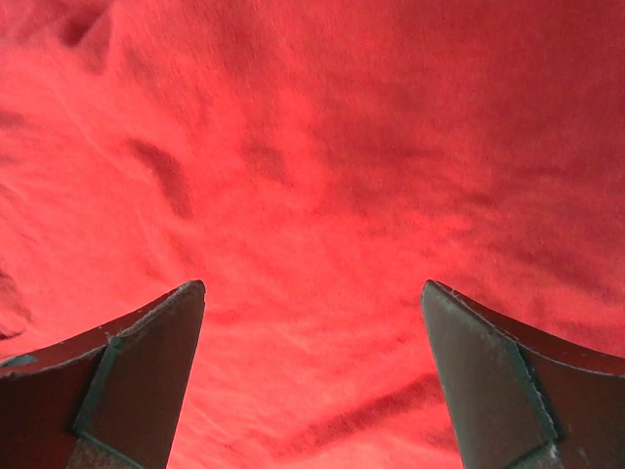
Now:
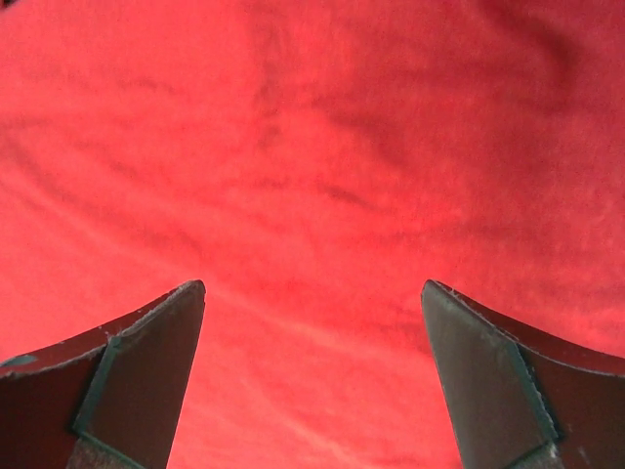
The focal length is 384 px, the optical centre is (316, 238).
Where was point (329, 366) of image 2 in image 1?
[323, 323]
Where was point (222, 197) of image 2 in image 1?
[189, 118]
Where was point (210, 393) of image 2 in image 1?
hidden
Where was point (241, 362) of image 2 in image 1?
[224, 318]
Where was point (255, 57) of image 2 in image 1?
out of view
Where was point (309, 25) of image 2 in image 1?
out of view
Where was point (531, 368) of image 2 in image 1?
on the gripper
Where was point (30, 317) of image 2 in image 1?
[1, 268]
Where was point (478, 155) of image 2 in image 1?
[515, 40]
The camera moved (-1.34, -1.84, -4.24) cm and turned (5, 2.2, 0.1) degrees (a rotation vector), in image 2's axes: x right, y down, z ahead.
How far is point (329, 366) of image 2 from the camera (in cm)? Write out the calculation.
In image 1: (323, 323)
Lens distortion: small
With the camera's turn undone = (323, 323) rotated by (-5, -2.2, -0.1) degrees = (308, 359)
Parallax in x = 308 - 329 = -21 px
Pixels from centre = 308 - 316 = -8 px
Depth = (focal length * move right - pixels from centre * move ahead) / parallax = (384 * (-1.34) - (-8) * (-4.24)) / (-21) = (-514.56 - 33.92) / (-21) = -548.48 / (-21) = 26.1 cm
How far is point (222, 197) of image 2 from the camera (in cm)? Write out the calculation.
In image 1: (189, 118)
Lens distortion: small
With the camera's turn undone = (189, 118) rotated by (-5, -2.2, -0.1) degrees = (175, 153)
Parallax in x = 175 - 222 = -47 px
Pixels from centre = 175 - 316 = -141 px
Depth = (focal length * move right - pixels from centre * move ahead) / parallax = (384 * (-1.34) - (-141) * (-4.24)) / (-47) = (-514.56 - 597.84) / (-47) = -1112.4 / (-47) = 23.7 cm
